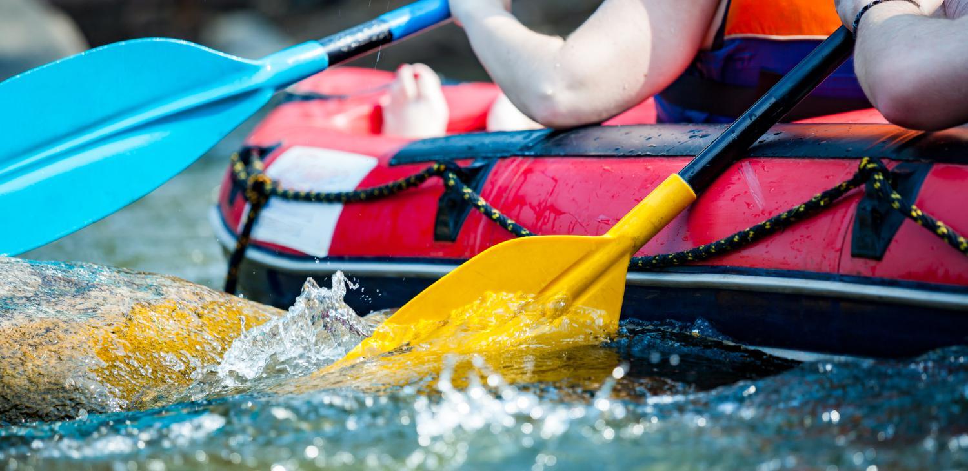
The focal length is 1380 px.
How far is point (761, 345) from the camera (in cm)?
155.1
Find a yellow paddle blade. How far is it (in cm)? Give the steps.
Position in the image: (530, 288)
Opposite edges: (326, 370), (695, 195)
Span in the image = √((695 - 326)² + (370 - 195)²) = 408 px
Actual span ≈ 47.9 cm
Depth = focal length × actual span / span in the image = 1380 × 47.9 / 408 = 162.0 cm
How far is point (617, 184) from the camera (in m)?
1.68
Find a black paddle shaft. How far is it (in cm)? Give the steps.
Position in the image: (768, 110)
Opposite edges: (688, 183), (849, 36)
Span in the image = √((849 - 688)² + (183 - 36)²) = 218 px
Actual span ≈ 25.4 cm
Depth = focal length × actual span / span in the image = 1380 × 25.4 / 218 = 160.8 cm
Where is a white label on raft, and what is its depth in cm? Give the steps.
Position in the image: (309, 215)
Opposite edges: (275, 242), (342, 152)
Span in the image = √((342 - 275)² + (242 - 152)²) = 112 px
Actual span ≈ 16.7 cm
Depth = focal length × actual span / span in the image = 1380 × 16.7 / 112 = 205.8 cm
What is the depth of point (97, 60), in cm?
189.3
